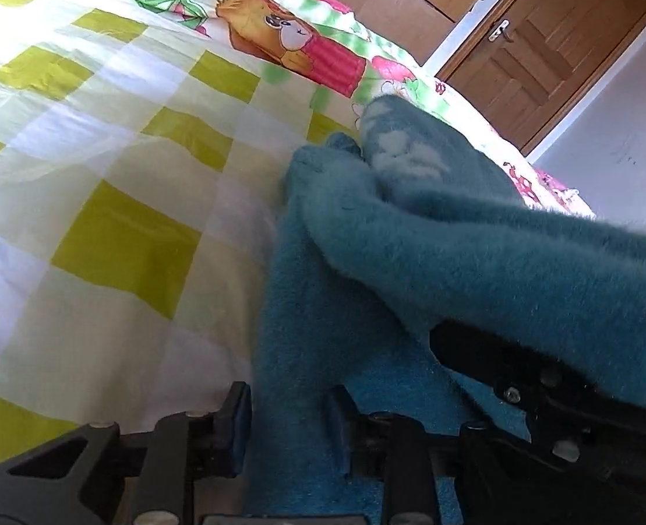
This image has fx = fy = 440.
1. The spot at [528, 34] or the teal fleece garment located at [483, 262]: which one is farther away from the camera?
The spot at [528, 34]
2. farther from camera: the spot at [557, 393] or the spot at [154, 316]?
The spot at [154, 316]
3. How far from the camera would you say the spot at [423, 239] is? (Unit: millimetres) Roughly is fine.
125 mm
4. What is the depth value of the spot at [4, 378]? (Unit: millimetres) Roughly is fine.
101 mm
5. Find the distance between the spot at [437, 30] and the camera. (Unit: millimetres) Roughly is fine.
1904 mm
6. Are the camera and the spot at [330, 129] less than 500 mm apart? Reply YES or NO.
YES
